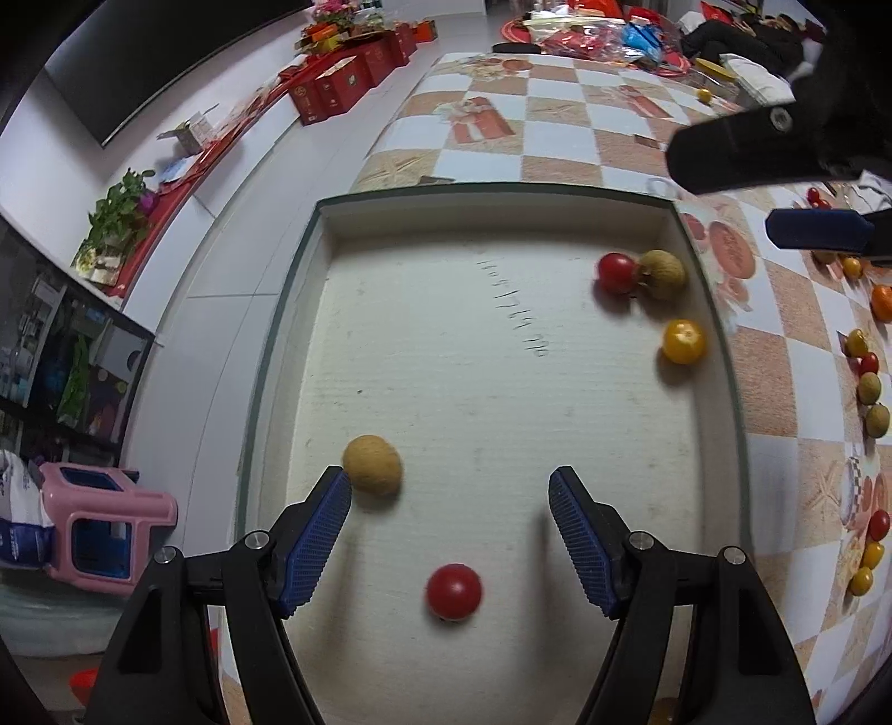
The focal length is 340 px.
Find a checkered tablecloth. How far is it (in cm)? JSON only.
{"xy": [563, 129], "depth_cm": 23.3}
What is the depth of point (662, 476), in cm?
13.1
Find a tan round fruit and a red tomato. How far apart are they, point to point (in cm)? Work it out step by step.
Tan round fruit: pixel (372, 465), depth ≈ 12.8 cm
Red tomato: pixel (453, 591), depth ≈ 10.9 cm
Difference in the image plane ≈ 5.4 cm
Depth difference = 12.8 - 10.9 = 1.9 cm
Total distance = √(difference in the image plane² + depth difference²) = √(5.4² + 1.9²) = 5.7 cm
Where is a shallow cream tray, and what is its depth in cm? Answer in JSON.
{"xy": [313, 261], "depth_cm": 17.5}
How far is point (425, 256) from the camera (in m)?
0.19
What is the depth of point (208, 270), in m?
1.08
